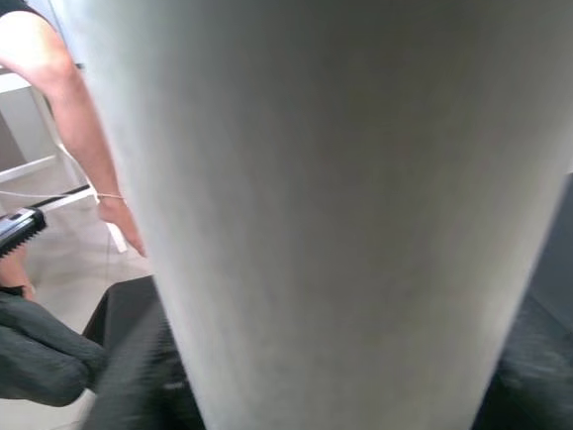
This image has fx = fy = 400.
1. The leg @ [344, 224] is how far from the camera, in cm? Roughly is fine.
about 4 cm
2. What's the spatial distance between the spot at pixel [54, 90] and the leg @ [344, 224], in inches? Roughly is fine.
about 39 in
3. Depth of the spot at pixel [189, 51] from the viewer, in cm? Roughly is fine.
about 4 cm
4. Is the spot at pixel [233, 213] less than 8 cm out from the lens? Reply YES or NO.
YES
